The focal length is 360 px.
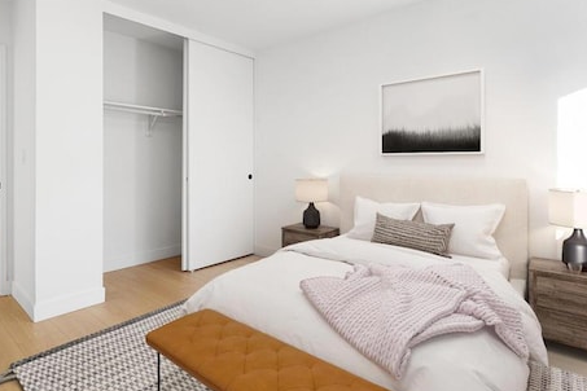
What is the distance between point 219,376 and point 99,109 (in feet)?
8.18

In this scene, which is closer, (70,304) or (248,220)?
(70,304)

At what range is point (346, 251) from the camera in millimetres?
2616

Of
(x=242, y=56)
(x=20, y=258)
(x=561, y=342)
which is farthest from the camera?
(x=242, y=56)

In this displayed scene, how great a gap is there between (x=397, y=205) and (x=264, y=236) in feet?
6.41

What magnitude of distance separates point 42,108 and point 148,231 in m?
2.03

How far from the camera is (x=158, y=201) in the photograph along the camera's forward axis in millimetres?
4357

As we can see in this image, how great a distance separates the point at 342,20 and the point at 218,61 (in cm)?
146

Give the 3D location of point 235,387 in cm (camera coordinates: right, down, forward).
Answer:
(-22, 69, 134)

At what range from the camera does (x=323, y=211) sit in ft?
13.3

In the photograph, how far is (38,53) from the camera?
2.50 metres

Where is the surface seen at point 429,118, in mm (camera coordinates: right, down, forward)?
(1187, -689, 3244)

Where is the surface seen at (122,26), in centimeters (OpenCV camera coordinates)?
(-176, -174, 348)

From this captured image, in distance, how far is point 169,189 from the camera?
14.6 feet

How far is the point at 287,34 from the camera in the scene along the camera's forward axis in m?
3.93

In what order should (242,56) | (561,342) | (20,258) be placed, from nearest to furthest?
(561,342), (20,258), (242,56)

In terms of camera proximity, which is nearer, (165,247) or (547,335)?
(547,335)

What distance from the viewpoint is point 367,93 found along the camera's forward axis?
3.60 meters

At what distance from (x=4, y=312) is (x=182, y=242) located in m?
1.81

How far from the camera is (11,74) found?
9.81 ft

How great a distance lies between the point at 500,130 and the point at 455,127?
33 centimetres

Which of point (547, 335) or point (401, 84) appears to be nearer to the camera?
point (547, 335)

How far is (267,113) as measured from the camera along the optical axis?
443cm
